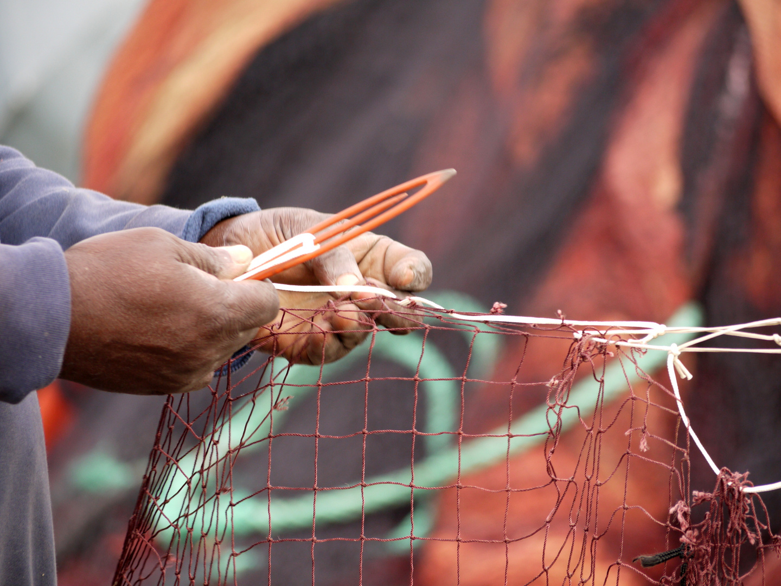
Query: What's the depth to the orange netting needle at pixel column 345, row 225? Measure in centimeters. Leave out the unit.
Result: 44.4
